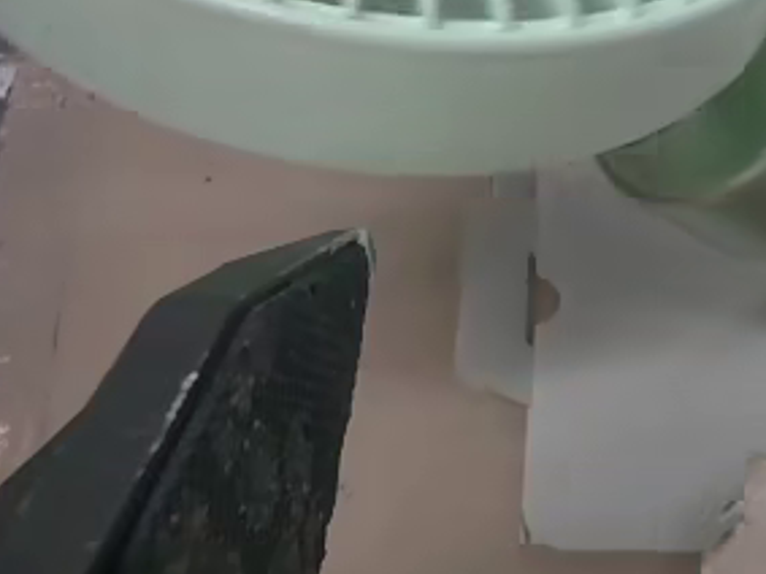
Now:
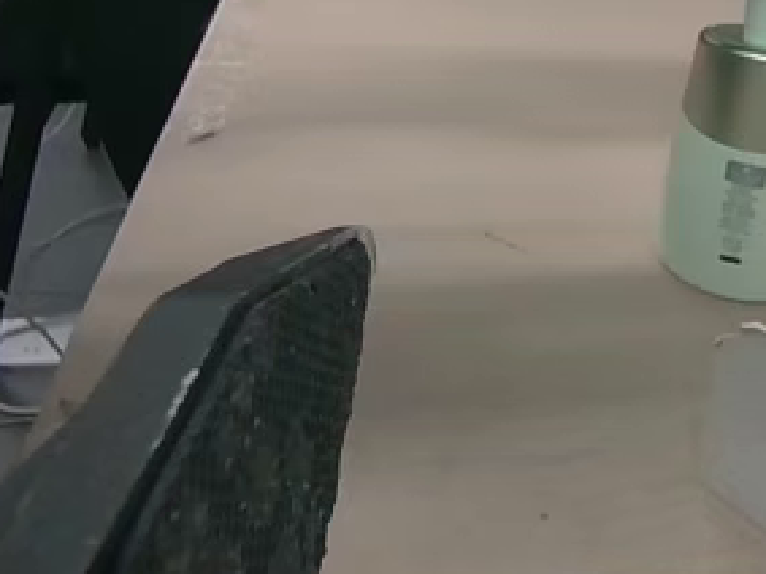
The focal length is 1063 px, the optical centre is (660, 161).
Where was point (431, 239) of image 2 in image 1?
out of view
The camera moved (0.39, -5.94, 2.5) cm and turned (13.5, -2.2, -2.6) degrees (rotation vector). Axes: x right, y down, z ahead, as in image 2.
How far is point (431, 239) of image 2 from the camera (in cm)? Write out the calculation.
In image 1: out of view, so can't triangulate
Depth by eye ≈ 43.7 cm
